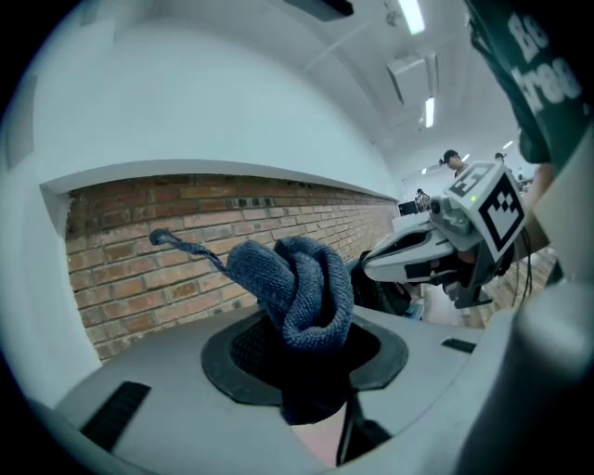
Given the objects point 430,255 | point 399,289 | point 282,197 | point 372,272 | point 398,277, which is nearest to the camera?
point 430,255

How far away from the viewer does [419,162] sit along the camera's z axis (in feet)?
10.19

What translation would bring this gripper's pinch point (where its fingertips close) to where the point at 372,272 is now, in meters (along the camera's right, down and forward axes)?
(0.078, -0.012, 0.042)

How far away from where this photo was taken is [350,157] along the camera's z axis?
1271 mm

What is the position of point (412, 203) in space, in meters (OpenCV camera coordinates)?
(2.413, -0.720, 2.488)

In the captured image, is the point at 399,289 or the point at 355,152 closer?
the point at 399,289

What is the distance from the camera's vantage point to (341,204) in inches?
47.15

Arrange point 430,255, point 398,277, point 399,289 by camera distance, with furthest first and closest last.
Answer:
1. point 399,289
2. point 398,277
3. point 430,255

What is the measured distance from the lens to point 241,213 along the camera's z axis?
58.3 cm

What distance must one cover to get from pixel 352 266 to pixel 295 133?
984 mm

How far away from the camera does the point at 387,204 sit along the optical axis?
2.69 meters

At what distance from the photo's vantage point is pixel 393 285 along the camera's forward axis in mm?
884

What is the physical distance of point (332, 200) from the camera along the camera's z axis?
3.658 feet

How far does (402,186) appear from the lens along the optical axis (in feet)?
12.52

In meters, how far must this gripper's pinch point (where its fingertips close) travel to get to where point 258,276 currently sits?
0.05

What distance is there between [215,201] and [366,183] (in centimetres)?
150.1

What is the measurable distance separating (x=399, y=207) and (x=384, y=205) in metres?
0.64

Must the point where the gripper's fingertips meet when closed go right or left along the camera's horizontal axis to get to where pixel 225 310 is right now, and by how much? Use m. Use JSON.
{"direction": "left", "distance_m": 0.291}

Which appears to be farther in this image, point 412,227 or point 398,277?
point 412,227

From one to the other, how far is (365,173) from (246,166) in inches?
58.84

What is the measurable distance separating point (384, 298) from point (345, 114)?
252.7 centimetres

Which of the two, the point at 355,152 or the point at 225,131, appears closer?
the point at 225,131

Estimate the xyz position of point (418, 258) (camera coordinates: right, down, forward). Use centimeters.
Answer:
(11.6, 2.1, 11.3)

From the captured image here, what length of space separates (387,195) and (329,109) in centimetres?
177.0

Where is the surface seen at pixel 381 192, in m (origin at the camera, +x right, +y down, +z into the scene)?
(1.284, -0.700, 1.957)

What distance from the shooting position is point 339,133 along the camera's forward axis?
1.25 m

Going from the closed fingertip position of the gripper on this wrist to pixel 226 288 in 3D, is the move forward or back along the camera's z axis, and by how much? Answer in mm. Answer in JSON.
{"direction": "forward", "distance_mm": 375}
